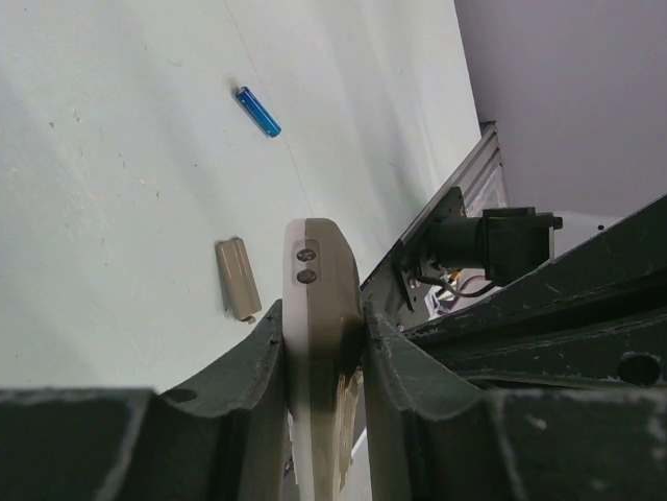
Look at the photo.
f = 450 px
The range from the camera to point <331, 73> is 41.5 cm.
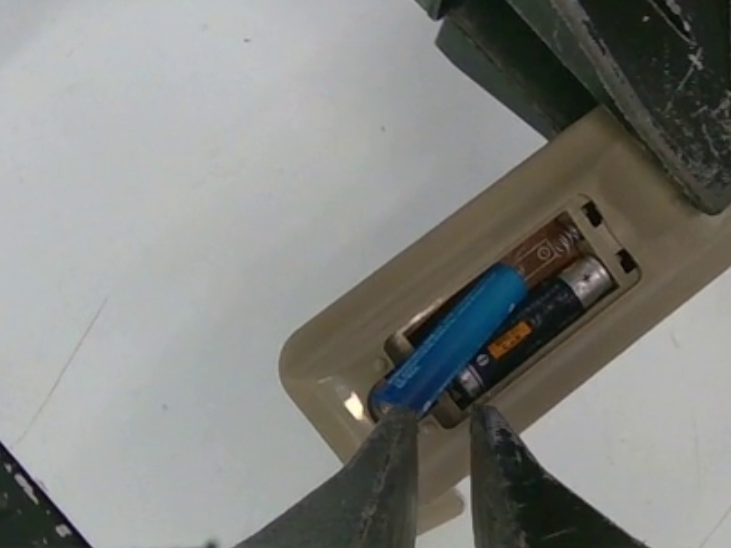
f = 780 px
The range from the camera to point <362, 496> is 9.5 cm.
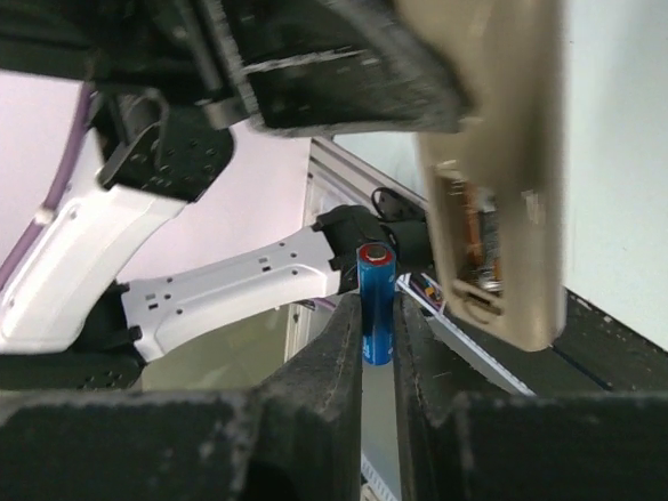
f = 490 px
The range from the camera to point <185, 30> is 17.2 cm.
